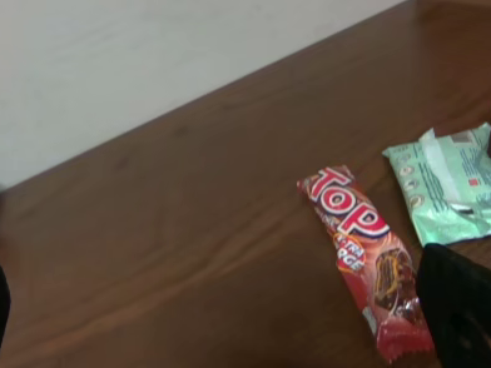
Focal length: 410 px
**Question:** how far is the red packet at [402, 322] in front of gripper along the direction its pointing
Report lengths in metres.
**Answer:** 0.073 meters.

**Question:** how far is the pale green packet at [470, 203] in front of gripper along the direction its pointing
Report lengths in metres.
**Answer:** 0.139 meters.

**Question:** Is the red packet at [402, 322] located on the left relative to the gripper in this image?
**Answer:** No.

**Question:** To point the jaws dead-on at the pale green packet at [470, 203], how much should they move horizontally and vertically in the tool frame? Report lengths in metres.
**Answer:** 0.163 meters to the right, then 0.067 meters down.

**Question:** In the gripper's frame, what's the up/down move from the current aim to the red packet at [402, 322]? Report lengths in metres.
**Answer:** 0.094 meters down.

